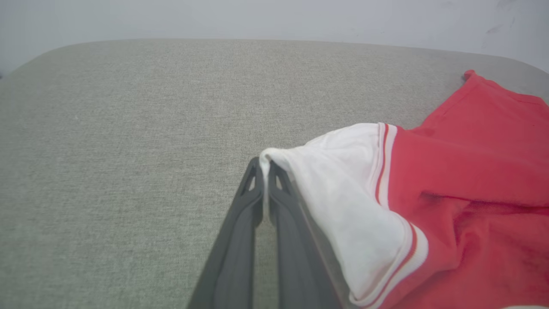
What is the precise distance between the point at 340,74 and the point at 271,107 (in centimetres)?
13.0

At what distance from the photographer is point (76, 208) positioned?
146mm

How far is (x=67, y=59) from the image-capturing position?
306 millimetres

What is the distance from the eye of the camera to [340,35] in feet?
1.894

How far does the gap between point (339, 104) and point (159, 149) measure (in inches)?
7.61

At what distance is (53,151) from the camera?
6.96 inches

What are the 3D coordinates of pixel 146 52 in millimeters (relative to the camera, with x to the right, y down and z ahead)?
(-202, -150, 324)

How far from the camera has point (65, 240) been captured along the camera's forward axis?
132 millimetres

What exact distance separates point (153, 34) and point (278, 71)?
1.433ft

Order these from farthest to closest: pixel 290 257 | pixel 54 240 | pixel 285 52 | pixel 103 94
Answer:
1. pixel 285 52
2. pixel 103 94
3. pixel 54 240
4. pixel 290 257

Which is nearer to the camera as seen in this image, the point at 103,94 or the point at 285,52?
the point at 103,94

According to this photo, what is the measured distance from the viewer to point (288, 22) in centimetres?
54.0

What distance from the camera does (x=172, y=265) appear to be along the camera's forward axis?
13.0 cm

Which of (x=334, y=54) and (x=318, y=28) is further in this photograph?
(x=318, y=28)

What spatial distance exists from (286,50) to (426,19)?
0.499 metres

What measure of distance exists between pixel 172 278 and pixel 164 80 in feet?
0.734

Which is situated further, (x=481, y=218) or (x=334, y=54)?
(x=334, y=54)

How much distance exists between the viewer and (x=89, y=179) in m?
0.161

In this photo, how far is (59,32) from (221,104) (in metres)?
0.610

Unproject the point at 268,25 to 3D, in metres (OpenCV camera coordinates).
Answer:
(-0.014, -0.316, 0.539)

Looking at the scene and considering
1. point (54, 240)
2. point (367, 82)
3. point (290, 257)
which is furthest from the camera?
point (367, 82)

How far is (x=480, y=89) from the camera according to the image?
27.3cm

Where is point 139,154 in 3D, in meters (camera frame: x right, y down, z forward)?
(-0.116, 0.007, 0.178)
